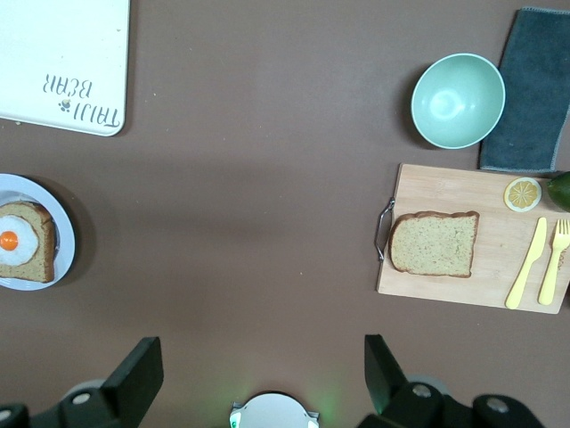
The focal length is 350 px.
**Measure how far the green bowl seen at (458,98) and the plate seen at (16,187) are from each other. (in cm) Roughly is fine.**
75 cm

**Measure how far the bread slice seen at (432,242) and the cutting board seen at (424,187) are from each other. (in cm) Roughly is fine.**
10 cm

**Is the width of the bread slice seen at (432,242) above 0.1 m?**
Yes

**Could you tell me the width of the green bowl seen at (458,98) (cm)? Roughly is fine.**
13 cm

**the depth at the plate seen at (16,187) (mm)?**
594 mm

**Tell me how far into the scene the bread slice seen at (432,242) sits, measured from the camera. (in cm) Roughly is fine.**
58 cm

